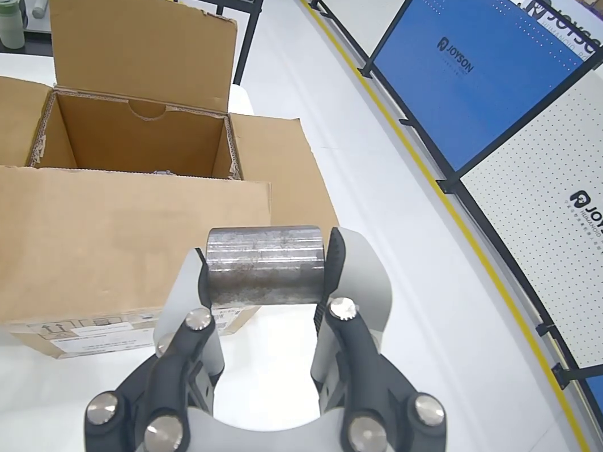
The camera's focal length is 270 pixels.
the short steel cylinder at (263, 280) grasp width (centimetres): 3.4
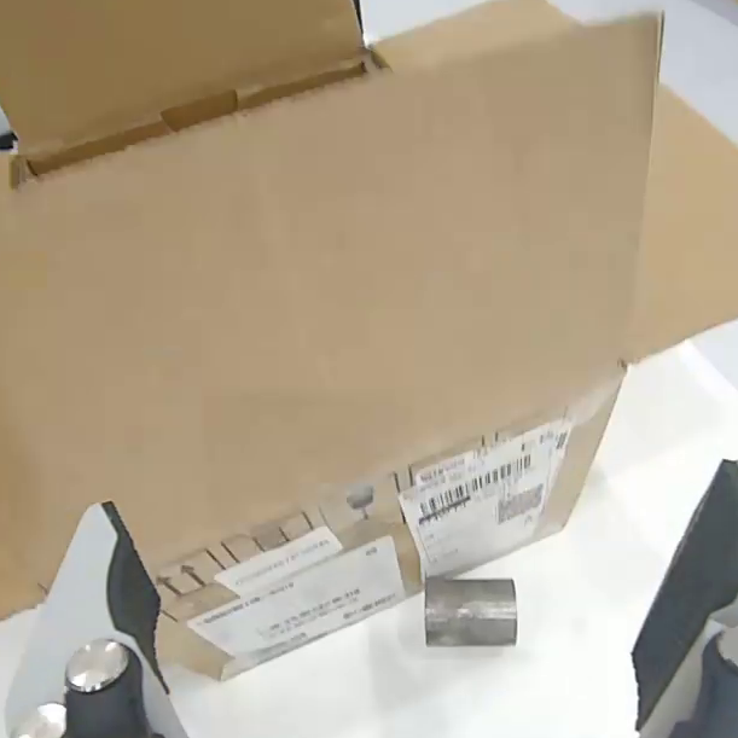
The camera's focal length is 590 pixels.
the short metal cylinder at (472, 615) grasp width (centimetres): 4.9
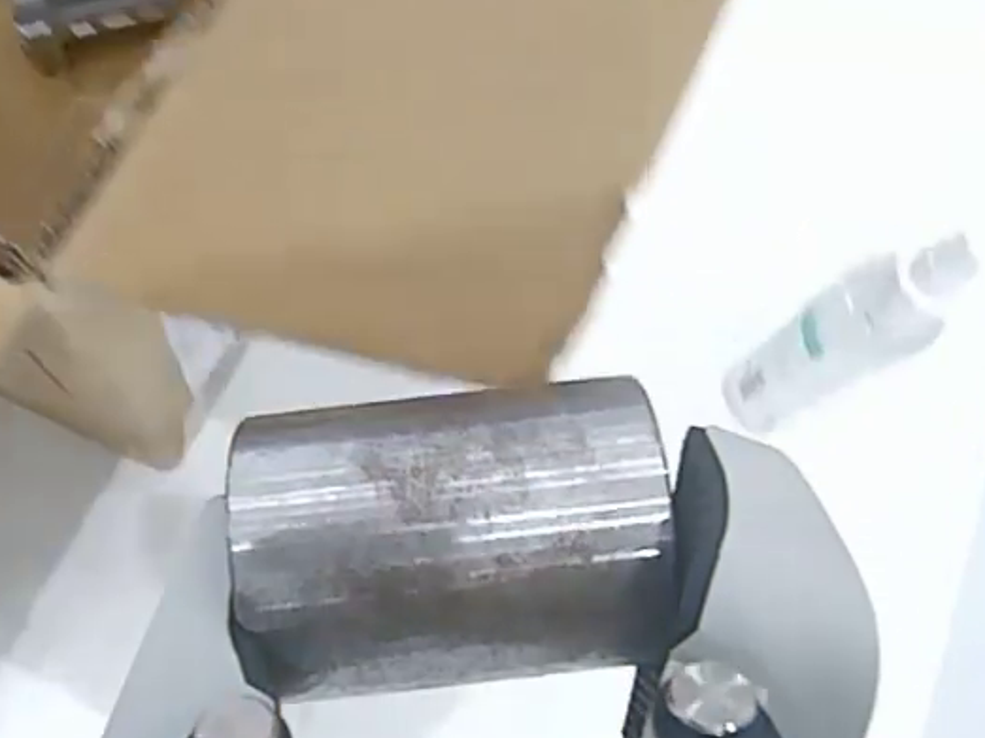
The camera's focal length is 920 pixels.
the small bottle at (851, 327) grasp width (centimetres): 3.3
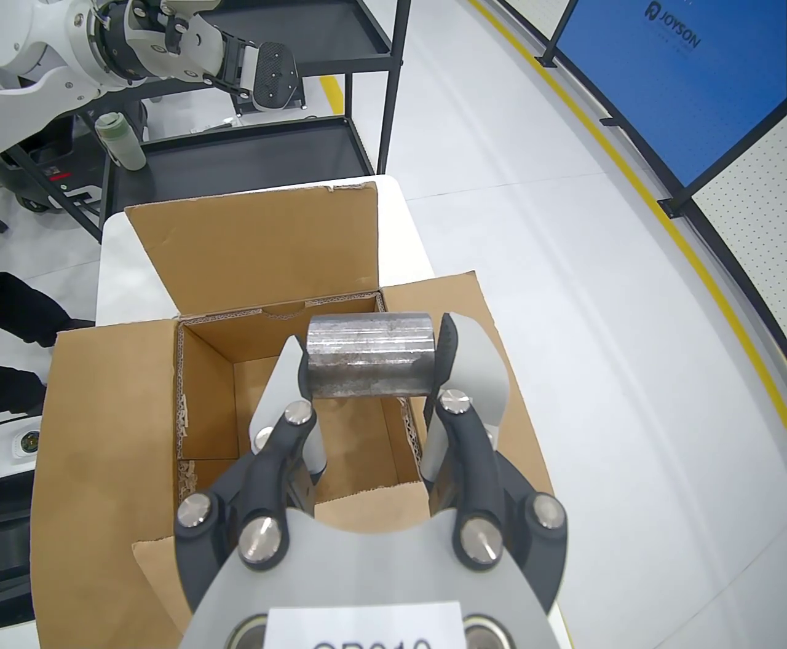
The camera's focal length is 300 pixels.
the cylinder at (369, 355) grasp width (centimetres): 3.3
